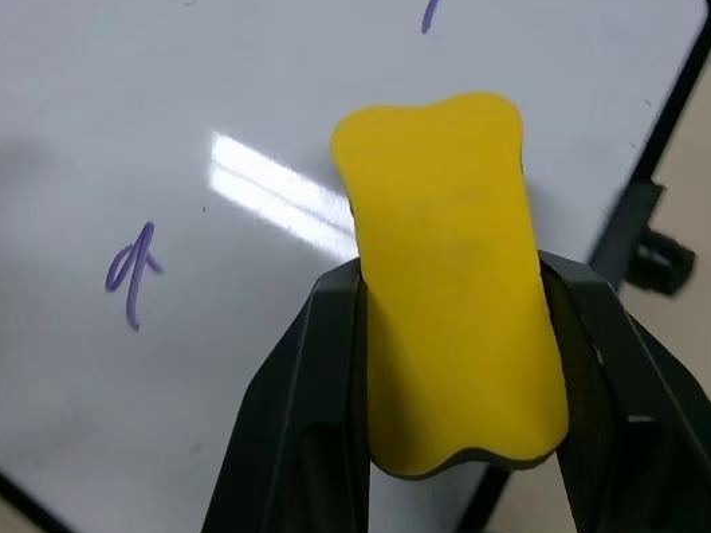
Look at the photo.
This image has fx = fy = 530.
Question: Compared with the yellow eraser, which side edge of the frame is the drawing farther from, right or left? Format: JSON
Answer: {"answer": "right"}

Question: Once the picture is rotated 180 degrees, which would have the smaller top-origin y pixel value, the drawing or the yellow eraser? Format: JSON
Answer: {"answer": "the yellow eraser"}

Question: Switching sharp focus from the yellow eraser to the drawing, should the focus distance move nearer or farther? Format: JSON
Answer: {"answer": "farther"}

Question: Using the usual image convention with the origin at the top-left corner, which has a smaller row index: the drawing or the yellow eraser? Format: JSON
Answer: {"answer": "the drawing"}

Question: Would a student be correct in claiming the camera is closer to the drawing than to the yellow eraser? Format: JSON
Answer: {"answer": "no"}

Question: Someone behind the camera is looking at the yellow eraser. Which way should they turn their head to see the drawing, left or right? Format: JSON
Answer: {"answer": "left"}

